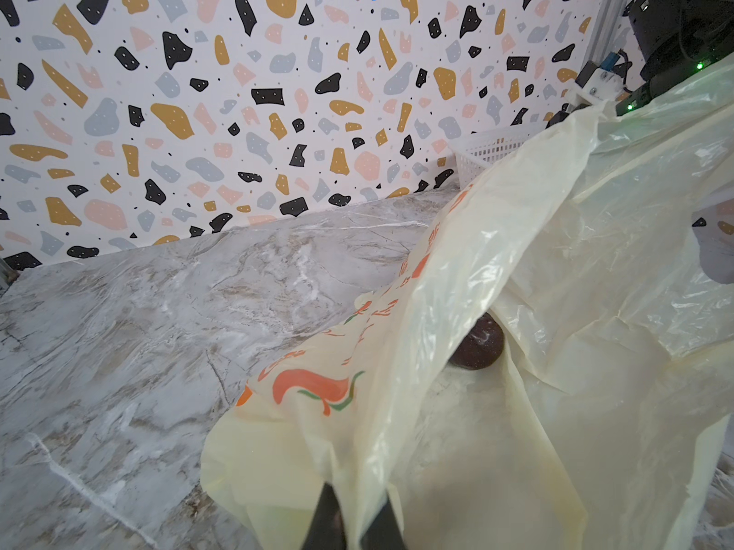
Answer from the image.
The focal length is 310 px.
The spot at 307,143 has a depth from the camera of 60cm.
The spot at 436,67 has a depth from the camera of 60cm.
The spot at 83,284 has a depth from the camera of 49cm.
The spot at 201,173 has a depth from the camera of 56cm.
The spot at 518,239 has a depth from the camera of 10cm.
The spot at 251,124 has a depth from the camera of 55cm.
